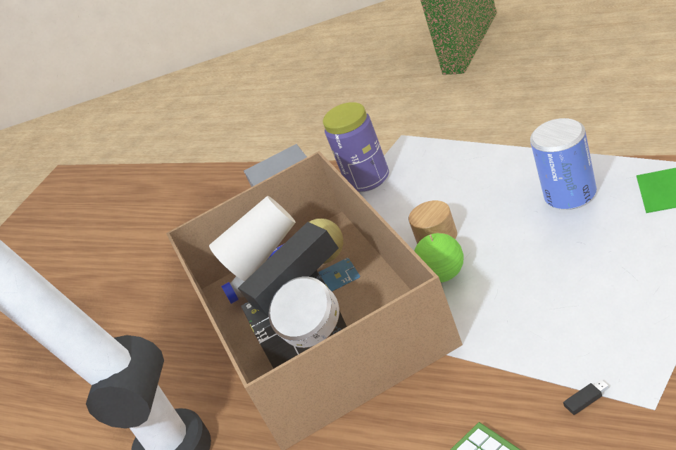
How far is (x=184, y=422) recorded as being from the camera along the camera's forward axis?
45.30 inches

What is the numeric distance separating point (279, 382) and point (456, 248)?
0.32m

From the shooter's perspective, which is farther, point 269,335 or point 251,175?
point 251,175

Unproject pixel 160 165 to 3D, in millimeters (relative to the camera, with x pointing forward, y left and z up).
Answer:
(1760, 343, 115)

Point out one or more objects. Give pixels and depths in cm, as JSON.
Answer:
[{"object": "block", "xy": [289, 265], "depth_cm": 117.0}, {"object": "cylinder", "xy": [432, 220], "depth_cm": 128.2}]

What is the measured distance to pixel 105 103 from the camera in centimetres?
379.9

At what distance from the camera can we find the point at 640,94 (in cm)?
262.8

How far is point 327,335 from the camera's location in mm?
1124

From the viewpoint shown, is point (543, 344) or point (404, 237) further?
point (404, 237)

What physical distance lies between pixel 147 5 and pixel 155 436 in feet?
9.31

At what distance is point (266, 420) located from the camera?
42.22 inches

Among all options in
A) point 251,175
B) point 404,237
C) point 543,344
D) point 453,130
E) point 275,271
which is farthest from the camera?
point 453,130

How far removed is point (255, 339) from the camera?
4.184 feet

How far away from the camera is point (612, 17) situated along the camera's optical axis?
9.855ft

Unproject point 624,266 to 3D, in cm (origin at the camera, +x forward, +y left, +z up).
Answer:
(115.8, -36.5, -5.2)

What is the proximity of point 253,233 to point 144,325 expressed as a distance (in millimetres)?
264

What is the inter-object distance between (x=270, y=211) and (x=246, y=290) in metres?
0.13

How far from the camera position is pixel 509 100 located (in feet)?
9.28
